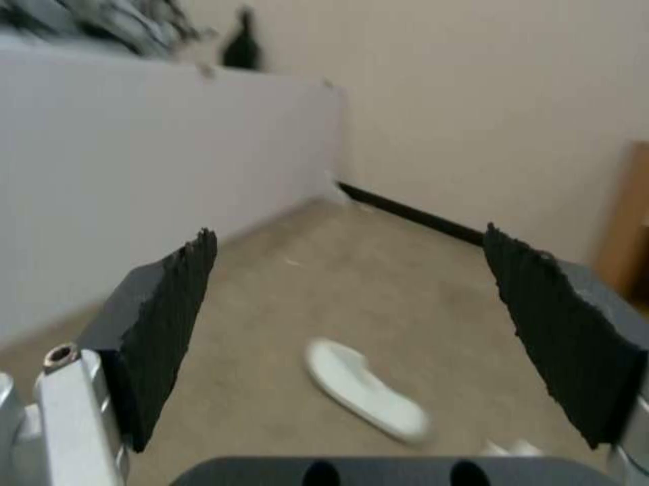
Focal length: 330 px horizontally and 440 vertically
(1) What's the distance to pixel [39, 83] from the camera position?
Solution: 0.55 meters
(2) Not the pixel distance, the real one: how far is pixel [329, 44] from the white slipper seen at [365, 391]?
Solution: 1.30 meters
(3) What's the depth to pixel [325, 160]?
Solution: 1.54 meters
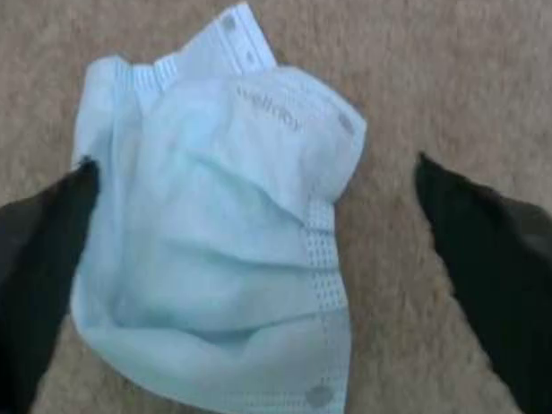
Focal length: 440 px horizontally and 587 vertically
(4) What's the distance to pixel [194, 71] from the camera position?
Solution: 0.17 meters
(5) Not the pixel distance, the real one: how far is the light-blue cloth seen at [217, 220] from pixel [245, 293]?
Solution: 0.02 meters
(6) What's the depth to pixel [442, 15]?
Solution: 0.16 meters
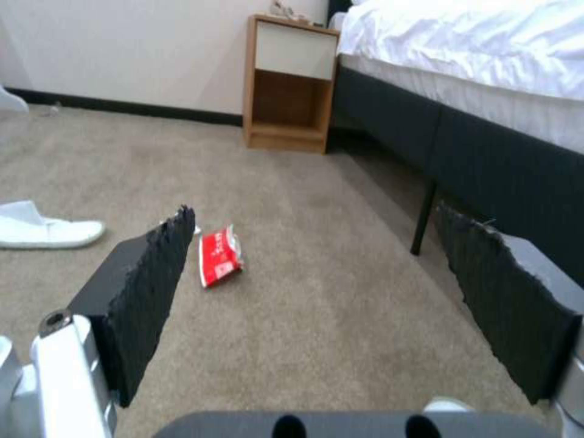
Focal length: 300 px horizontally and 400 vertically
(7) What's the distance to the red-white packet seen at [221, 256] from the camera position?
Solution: 0.67 meters
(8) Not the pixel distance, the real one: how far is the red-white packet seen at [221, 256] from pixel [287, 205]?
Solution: 0.37 meters
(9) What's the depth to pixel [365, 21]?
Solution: 1.11 meters
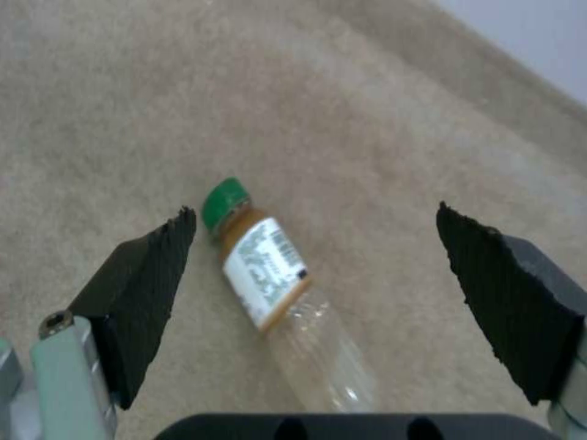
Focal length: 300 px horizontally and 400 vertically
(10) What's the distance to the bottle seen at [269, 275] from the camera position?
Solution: 0.22 meters
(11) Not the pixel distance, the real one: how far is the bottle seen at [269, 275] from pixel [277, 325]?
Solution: 0.03 meters
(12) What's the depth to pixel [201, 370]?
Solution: 0.23 meters
